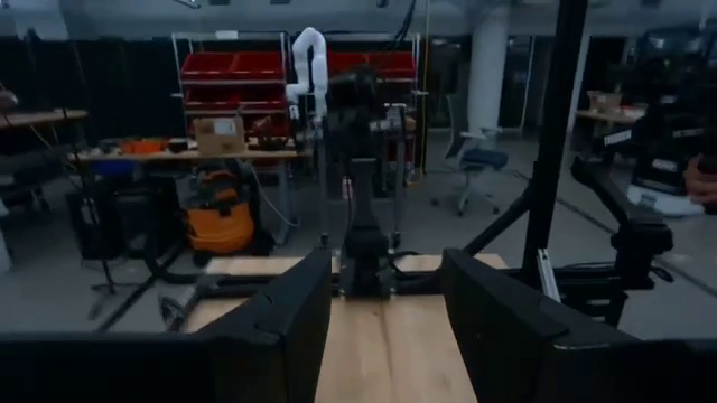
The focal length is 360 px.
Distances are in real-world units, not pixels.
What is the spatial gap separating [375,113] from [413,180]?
4.14 m

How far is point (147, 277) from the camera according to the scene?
2621 mm

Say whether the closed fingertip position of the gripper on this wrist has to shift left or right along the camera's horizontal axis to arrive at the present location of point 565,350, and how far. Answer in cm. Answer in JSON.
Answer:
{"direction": "right", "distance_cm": 2.1}

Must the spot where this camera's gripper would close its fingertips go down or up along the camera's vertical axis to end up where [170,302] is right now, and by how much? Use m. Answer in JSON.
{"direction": "down", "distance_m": 0.178}

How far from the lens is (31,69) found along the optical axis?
142.47 inches

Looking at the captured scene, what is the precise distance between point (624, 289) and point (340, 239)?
7.999ft

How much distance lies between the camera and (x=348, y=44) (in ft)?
15.71

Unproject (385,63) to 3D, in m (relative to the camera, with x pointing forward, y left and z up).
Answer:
(4.655, -0.320, 1.821)

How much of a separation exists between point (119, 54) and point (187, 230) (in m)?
2.58

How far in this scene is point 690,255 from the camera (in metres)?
2.80

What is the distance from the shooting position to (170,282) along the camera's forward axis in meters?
2.55

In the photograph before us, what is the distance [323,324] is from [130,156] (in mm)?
3370

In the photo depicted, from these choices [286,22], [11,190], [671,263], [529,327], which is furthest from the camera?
[286,22]

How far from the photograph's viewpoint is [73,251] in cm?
300.6

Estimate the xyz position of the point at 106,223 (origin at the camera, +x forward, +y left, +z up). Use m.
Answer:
(2.808, 1.987, -0.146)

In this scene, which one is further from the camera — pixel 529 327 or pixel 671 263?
pixel 671 263

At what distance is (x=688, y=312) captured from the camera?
211.4 centimetres

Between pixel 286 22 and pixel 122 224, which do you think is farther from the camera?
pixel 286 22

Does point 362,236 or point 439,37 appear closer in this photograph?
point 362,236

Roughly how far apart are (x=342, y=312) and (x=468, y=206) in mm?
3268

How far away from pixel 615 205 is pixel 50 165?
4452mm

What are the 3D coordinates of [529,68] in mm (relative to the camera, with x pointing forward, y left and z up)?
(5132, -2399, 1938)

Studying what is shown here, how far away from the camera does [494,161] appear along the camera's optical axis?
3.69 metres

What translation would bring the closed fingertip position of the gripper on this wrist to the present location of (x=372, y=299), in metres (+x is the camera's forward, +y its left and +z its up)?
(0.680, -0.015, -0.187)

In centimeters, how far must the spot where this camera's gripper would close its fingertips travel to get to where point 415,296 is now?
72.2

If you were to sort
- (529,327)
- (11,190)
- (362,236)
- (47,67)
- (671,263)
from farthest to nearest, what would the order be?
1. (47,67)
2. (11,190)
3. (671,263)
4. (362,236)
5. (529,327)

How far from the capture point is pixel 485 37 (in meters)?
4.57
